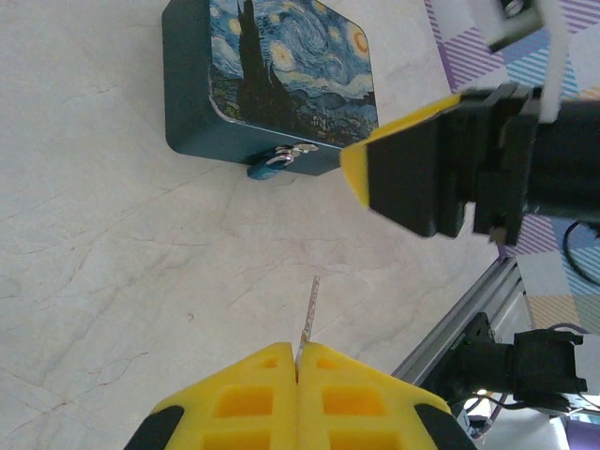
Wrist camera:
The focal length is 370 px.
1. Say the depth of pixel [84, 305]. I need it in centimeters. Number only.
22.4
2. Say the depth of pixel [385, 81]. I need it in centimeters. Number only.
50.8
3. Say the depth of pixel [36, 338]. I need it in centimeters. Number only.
20.5
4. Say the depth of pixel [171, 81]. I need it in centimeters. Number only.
26.7
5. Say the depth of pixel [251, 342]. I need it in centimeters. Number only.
29.7
